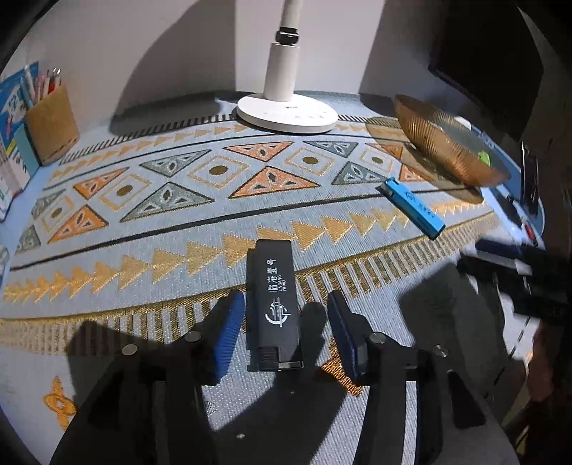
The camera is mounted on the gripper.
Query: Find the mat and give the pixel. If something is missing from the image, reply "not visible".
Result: (143,250)
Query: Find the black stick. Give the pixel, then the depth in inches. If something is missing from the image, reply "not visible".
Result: (274,304), 5 inches
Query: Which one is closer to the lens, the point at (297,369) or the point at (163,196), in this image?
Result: The point at (297,369).
